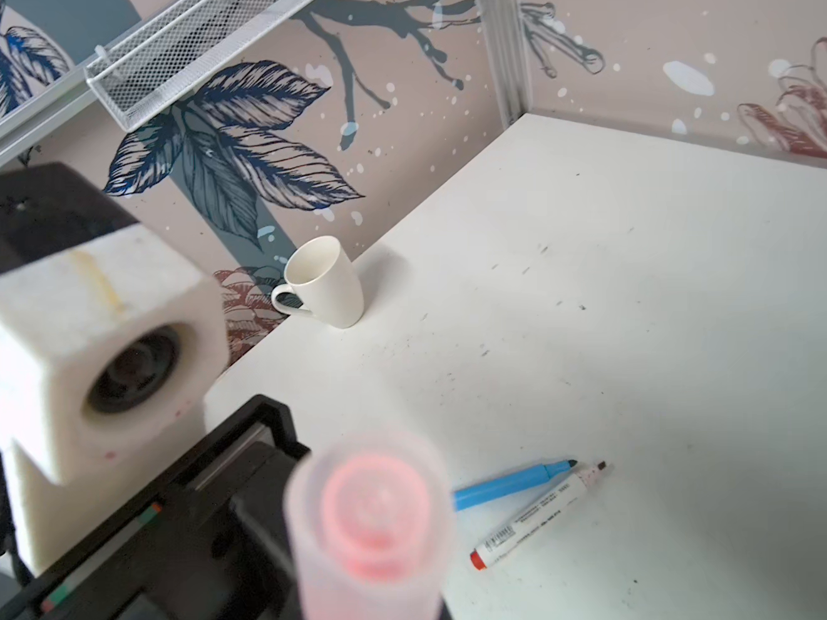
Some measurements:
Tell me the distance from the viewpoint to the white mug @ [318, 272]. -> Looks like 559 mm.
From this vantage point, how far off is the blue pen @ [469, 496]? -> Somewhere near 372 mm.
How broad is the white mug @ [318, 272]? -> It measures about 103 mm.
